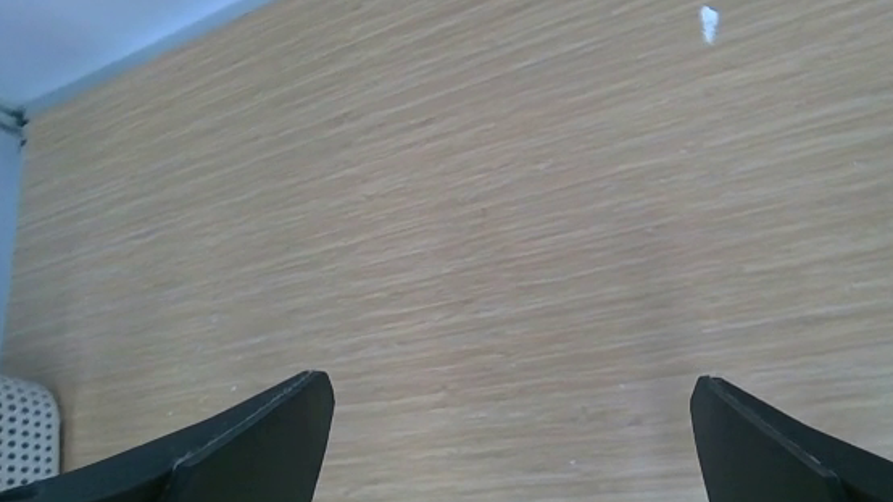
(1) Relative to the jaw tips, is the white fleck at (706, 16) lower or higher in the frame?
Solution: The white fleck at (706, 16) is higher in the frame.
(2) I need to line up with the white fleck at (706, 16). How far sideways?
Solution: 132 mm to the right, roughly.
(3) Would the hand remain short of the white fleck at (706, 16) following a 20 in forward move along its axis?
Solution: No
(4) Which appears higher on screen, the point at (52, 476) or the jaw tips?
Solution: In the 2D image, the jaw tips appear higher than the point at (52, 476).
